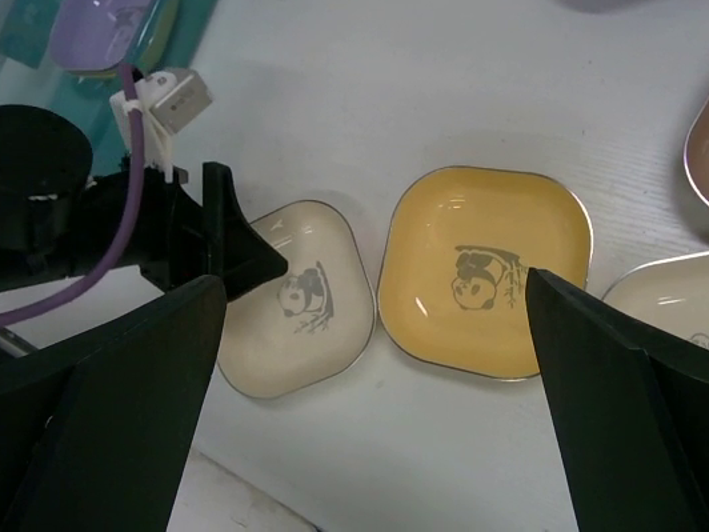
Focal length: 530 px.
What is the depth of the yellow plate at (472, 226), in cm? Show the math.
True span ≈ 14.7 cm
Opposite edges: (463, 369), (505, 171)
Span in the image = √((505 - 463)² + (369 - 171)²) = 202 px
Distance = focal length × true span / span in the image = 530 × 14.7 / 202 = 38.6 cm
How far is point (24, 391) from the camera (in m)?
0.07
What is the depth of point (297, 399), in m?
0.43
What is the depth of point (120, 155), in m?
0.52
